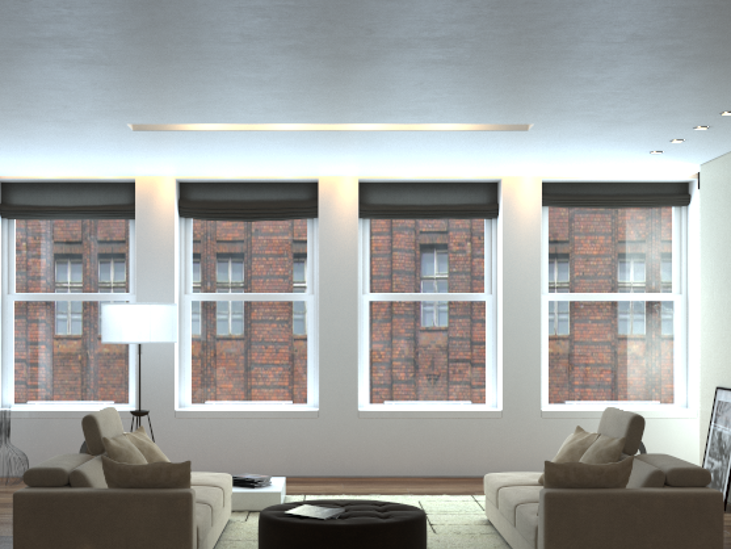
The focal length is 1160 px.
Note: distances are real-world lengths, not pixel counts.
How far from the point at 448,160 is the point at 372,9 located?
502 centimetres

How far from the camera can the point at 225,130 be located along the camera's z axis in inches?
350

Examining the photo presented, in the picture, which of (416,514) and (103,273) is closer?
(416,514)

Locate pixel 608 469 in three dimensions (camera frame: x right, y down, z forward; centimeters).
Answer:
(136, 110, 654)

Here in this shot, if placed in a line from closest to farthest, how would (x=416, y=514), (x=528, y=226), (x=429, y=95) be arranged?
(x=416, y=514) < (x=429, y=95) < (x=528, y=226)

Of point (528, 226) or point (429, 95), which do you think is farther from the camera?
point (528, 226)

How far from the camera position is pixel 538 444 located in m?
11.7

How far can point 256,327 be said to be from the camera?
11982 mm

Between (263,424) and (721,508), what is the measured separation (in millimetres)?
5955

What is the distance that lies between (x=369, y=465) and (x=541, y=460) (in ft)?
5.67

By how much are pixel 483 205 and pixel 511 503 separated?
495 centimetres

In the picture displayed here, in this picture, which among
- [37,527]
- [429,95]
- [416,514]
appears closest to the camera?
[37,527]

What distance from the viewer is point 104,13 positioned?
558cm

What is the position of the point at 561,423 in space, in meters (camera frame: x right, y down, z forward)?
(1.96, 1.50, 11.70)

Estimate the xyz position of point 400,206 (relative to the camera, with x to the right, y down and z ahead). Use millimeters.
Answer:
(360, -688, 11983)

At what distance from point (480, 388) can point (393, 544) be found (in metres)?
5.34

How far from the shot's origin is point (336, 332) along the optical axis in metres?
11.7

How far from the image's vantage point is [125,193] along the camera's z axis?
1195cm

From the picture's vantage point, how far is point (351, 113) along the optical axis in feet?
26.9

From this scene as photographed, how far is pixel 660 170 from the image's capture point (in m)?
11.2

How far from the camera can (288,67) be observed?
6.75 m

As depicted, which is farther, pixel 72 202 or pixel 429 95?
pixel 72 202

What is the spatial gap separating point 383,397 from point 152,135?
4.16 meters
